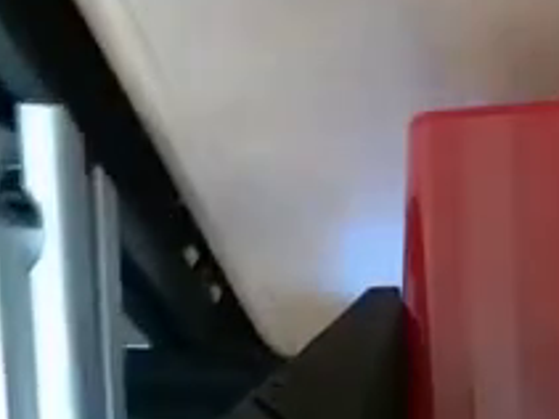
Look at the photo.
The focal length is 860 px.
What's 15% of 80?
It's 12
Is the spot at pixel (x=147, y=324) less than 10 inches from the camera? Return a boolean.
true
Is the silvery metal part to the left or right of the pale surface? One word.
Left
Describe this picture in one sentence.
A blurry close-up of a smooth pale surface with a red object on the right, dark parts along the left and bottom, and a shiny silver part at the left edge.
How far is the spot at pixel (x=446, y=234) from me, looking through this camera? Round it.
4 inches
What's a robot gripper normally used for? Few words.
Grasping and holding objects
